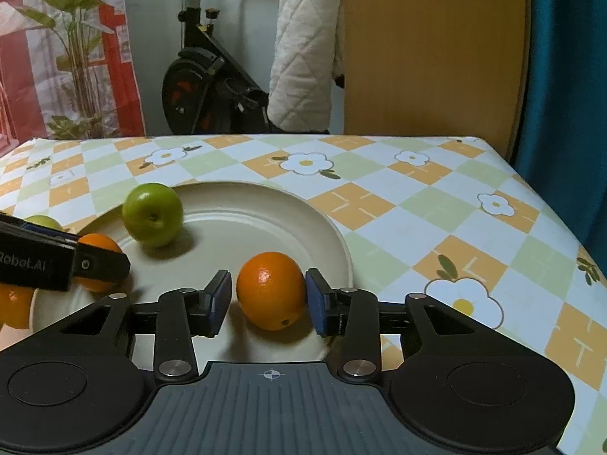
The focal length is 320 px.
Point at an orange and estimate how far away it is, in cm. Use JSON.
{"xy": [269, 283], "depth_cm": 12.9}
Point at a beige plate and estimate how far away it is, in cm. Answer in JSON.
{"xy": [232, 220], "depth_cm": 23.6}
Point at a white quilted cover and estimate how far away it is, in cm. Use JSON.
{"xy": [309, 35], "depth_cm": 62.5}
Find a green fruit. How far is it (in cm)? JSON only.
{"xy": [153, 209], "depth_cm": 19.7}
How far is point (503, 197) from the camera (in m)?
0.249
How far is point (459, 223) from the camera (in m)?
0.225
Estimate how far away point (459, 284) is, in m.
0.172
